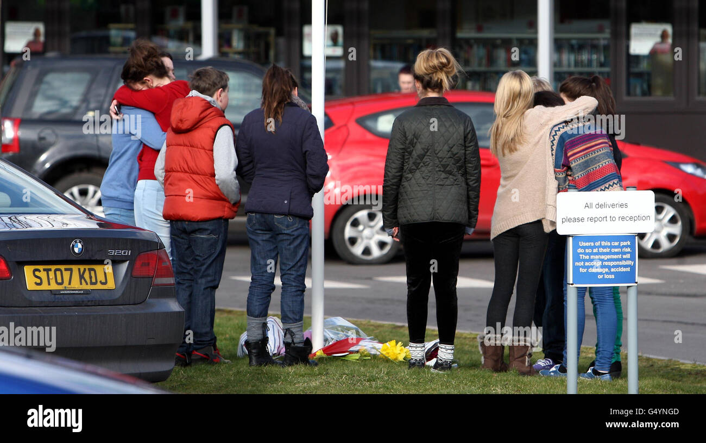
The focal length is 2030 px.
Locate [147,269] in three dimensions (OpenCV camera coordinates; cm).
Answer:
(-95, 22, 936)

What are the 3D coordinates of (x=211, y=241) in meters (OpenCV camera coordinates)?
(-0.84, 0.12, 11.98)

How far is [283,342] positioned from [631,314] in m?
3.71

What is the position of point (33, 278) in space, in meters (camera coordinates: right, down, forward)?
(-1.37, 0.24, 8.70)

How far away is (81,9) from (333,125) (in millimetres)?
14987

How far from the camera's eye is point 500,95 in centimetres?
1169

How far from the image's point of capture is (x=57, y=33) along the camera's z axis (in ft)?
118

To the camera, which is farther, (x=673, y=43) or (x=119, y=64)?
(x=673, y=43)

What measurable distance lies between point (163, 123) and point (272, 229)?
125 centimetres

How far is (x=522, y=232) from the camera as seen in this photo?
37.9 ft

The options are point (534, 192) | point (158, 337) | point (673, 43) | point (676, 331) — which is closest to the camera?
point (158, 337)

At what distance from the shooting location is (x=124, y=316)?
9000mm

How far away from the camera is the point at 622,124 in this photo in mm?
30984

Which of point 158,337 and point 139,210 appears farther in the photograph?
point 139,210

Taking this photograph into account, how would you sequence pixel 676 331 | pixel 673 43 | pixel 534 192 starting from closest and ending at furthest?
pixel 534 192 < pixel 676 331 < pixel 673 43

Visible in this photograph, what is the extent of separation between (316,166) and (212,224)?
763 mm

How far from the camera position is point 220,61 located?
23.0 m

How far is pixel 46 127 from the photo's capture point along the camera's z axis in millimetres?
22516

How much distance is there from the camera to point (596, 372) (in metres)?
11.5

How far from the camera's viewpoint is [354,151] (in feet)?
70.9

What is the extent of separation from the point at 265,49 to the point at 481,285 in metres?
17.4

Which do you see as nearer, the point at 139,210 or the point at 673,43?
the point at 139,210

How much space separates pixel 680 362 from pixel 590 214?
164 inches
